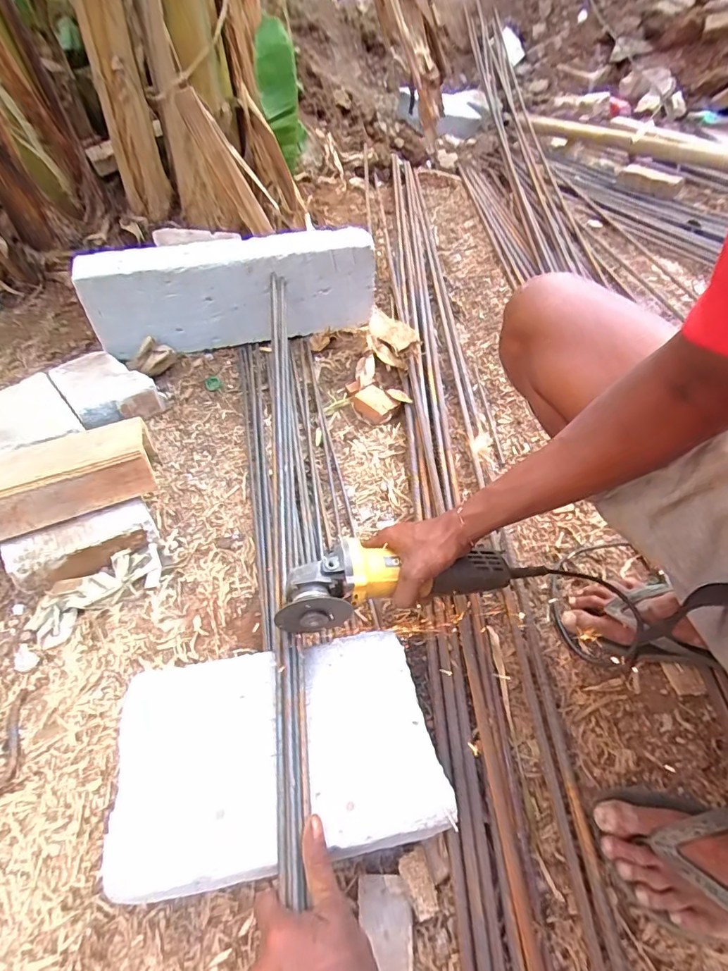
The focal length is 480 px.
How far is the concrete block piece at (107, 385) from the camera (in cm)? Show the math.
Edges: (48, 373), (166, 407)
True span ≈ 25.8 cm
Span in pixels = √((166 − 48)² + (407 − 373)²) = 123 px
Distance from the camera = focal length × true span ÷ span in pixels = 480 × 25.8 ÷ 123 = 100.7 cm
